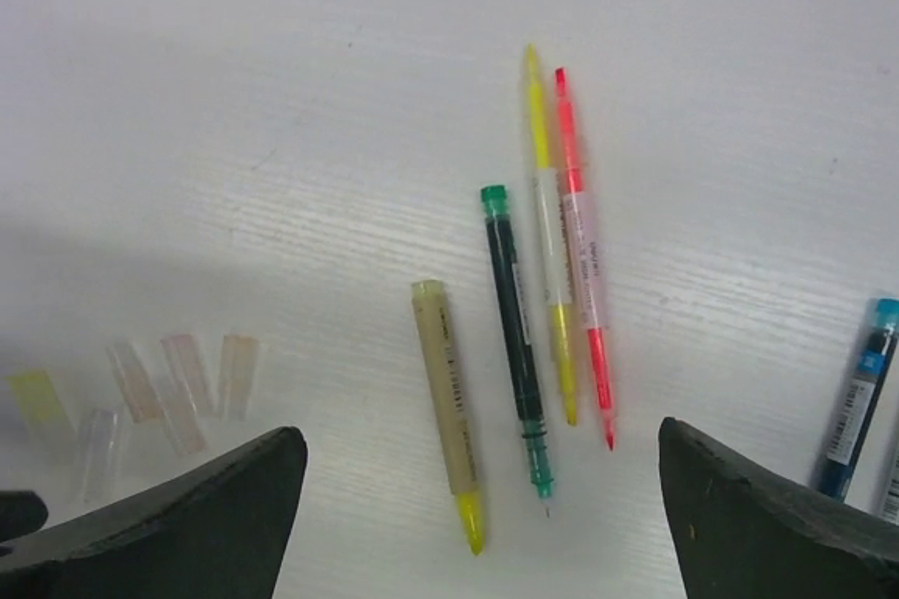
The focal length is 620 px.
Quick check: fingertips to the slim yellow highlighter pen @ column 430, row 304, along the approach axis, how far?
Looks like 0.081 m.
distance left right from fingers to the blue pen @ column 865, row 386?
Best guess: 0.131 m to the right.
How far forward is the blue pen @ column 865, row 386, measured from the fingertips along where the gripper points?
The blue pen @ column 865, row 386 is 0.045 m ahead.
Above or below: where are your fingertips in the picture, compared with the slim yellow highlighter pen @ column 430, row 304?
In the picture, the fingertips are below the slim yellow highlighter pen @ column 430, row 304.
